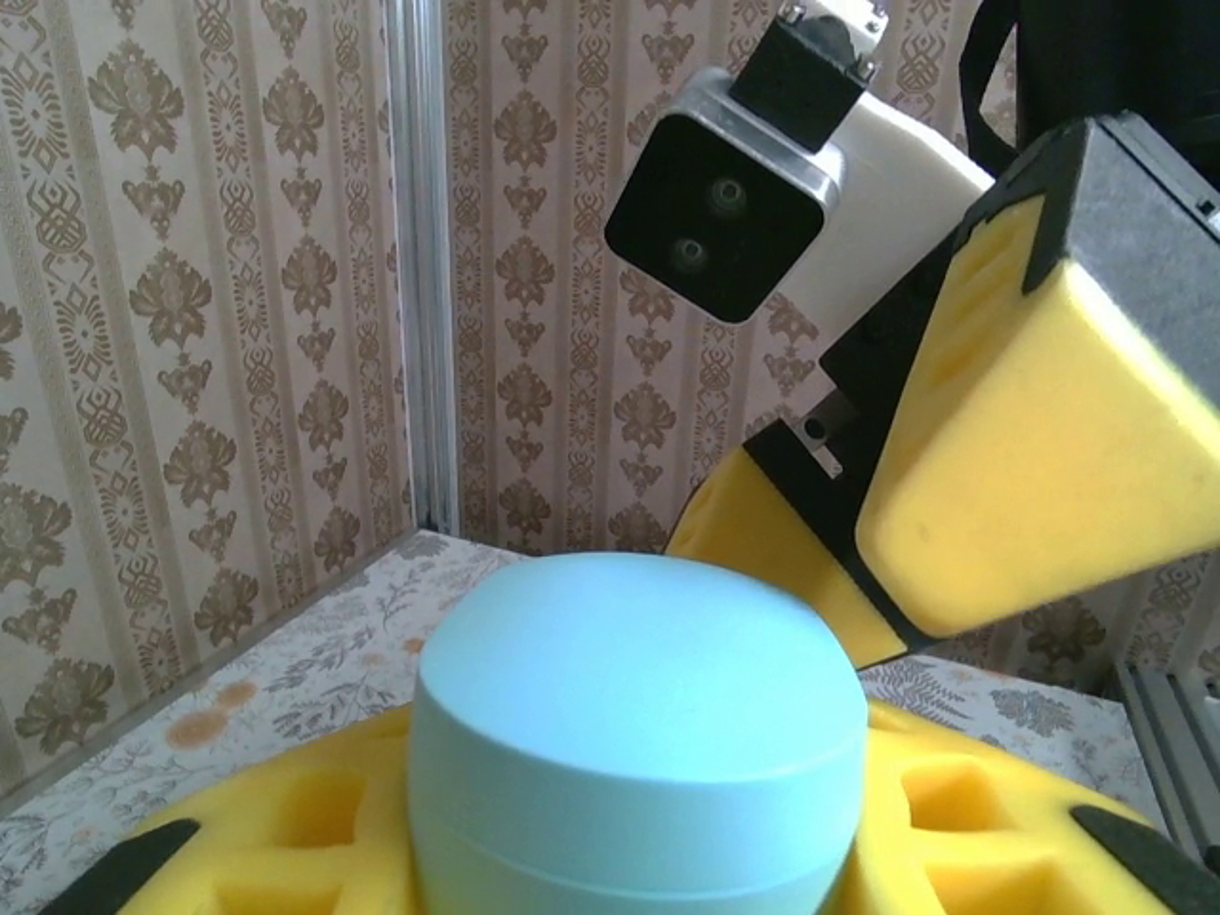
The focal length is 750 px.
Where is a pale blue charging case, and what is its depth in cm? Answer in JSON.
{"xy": [637, 725], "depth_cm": 6.3}
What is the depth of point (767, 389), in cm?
71.2
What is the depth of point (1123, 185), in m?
0.092
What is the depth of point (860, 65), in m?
0.142
